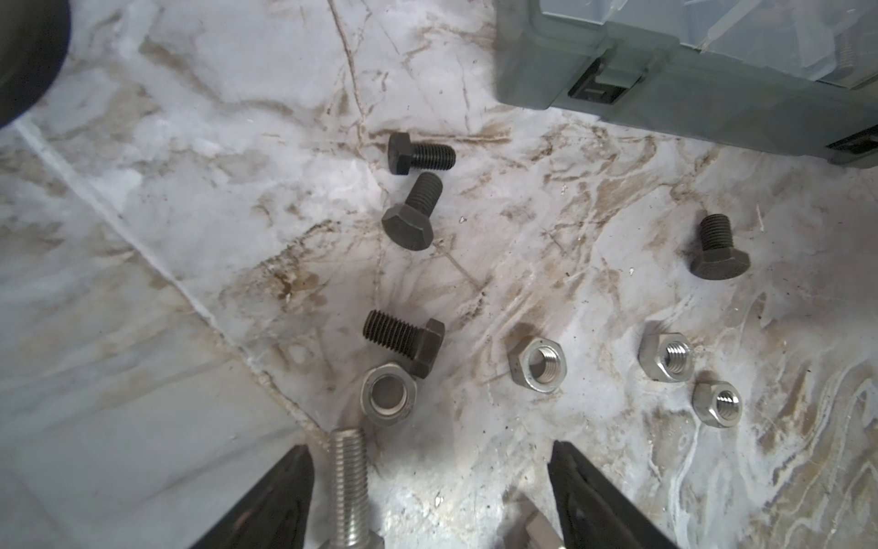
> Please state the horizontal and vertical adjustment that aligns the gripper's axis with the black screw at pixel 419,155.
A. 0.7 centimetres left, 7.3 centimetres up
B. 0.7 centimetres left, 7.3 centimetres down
A
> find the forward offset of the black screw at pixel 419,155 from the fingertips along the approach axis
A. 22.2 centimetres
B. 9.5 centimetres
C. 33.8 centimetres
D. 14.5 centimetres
B
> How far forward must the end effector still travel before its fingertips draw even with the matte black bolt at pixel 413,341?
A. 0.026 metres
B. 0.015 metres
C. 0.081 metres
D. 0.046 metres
D
